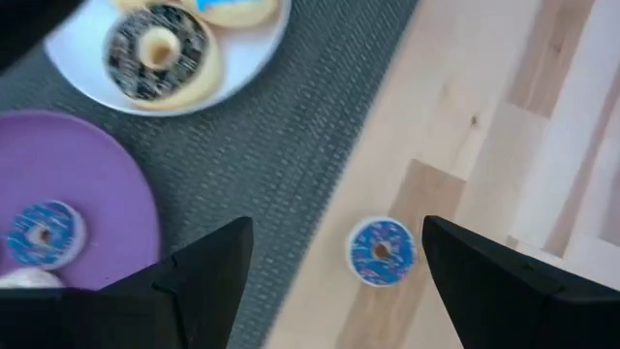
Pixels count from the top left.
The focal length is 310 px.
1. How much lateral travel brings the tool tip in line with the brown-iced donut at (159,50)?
About 12.1cm to the left, I think.
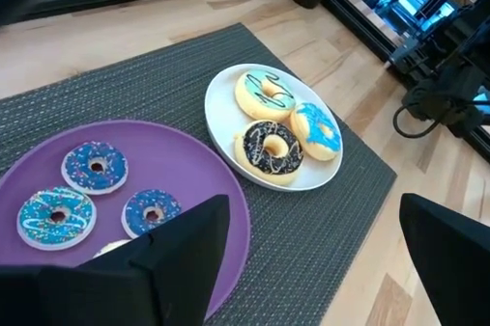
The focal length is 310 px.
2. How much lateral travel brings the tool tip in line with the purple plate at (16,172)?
About 21.4cm to the left, I think.
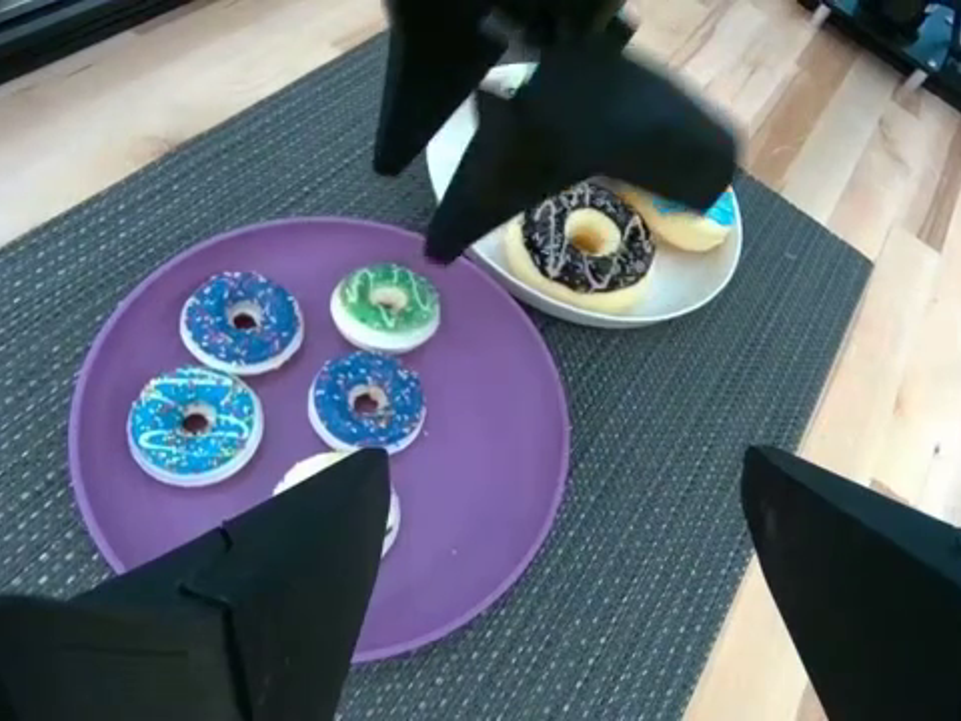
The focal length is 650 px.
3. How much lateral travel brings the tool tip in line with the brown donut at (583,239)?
About 2.6cm to the right, I think.
